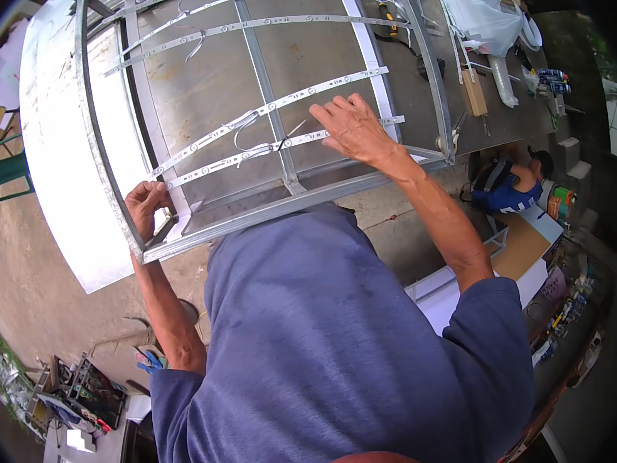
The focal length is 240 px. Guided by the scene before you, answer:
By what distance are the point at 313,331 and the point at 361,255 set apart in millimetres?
142

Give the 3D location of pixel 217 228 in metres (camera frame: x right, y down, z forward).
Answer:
(-0.137, -0.005, 0.338)

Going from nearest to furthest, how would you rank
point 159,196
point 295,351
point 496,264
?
point 295,351, point 159,196, point 496,264

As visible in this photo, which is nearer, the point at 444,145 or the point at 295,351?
the point at 295,351

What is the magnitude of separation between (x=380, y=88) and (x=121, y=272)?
795 millimetres

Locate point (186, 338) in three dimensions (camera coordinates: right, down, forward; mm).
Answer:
(-217, 192, 352)

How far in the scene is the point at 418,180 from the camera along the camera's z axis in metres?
0.32

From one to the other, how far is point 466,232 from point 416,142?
325mm

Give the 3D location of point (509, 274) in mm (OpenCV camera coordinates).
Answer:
(2162, 433, 1814)

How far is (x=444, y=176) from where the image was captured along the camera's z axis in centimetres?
148.8

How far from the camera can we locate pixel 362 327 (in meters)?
0.20

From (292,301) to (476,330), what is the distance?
0.21 m

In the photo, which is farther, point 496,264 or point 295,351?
point 496,264

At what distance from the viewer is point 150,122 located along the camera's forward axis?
32.6cm

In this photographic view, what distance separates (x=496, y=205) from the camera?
4.267ft

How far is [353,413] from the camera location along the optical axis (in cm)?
13.7

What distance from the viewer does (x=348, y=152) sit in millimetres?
354

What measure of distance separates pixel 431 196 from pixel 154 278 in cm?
48.5

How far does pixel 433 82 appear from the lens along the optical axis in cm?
32.2

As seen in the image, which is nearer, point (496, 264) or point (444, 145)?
point (444, 145)

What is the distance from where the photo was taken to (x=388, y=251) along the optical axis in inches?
65.46

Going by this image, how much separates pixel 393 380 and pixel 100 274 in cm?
77.5

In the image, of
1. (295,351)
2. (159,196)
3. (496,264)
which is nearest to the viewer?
(295,351)
